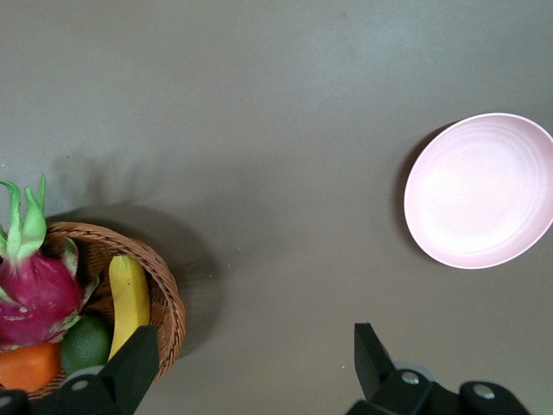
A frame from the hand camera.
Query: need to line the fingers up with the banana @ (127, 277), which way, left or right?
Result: left
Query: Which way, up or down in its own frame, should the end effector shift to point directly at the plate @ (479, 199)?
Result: up
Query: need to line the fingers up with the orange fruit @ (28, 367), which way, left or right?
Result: left
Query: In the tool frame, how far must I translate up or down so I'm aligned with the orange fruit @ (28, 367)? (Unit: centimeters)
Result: down: 16.4 centimeters
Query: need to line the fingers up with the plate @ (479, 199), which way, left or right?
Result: right
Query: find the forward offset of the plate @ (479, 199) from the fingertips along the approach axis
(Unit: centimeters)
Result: 26.9 centimeters
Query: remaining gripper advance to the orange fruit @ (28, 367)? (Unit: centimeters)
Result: 23.2 centimeters
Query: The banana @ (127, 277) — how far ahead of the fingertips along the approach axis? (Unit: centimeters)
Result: 22.1 centimeters
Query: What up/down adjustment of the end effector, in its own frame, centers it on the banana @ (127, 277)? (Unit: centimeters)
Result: down: 4.5 centimeters
